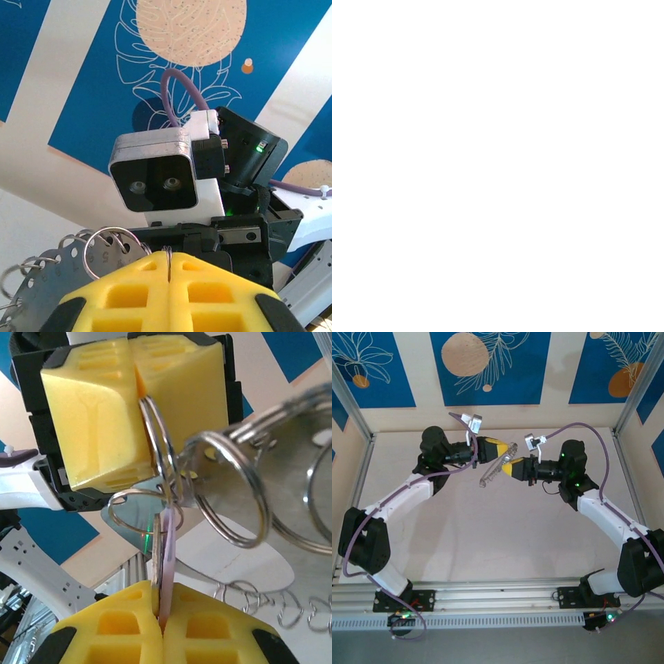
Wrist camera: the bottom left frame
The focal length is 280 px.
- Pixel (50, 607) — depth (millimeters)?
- about 460 mm
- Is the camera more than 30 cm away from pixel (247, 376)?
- yes
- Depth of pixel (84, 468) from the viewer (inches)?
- about 2.8 in
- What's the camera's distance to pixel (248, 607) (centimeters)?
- about 45.6 cm
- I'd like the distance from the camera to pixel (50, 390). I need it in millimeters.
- about 70 mm
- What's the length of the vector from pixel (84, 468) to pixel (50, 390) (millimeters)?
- about 22 mm
